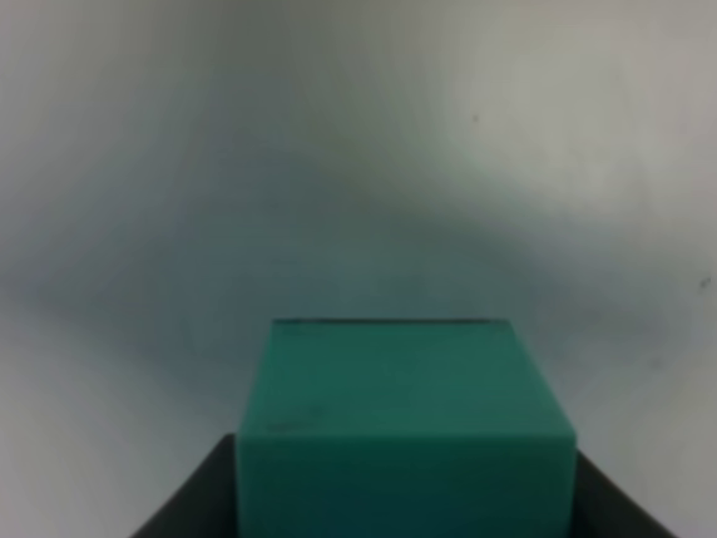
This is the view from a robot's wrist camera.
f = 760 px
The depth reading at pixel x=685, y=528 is 17.6 cm.
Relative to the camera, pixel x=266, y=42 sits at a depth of 14.9 cm.
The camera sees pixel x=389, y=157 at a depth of 15.4 cm.
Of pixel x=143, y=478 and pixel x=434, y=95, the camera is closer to pixel x=434, y=95.
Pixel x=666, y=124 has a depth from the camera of 14.7 cm.
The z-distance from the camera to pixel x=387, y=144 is 15.3 cm.
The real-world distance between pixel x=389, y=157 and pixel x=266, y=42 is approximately 3.3 cm.
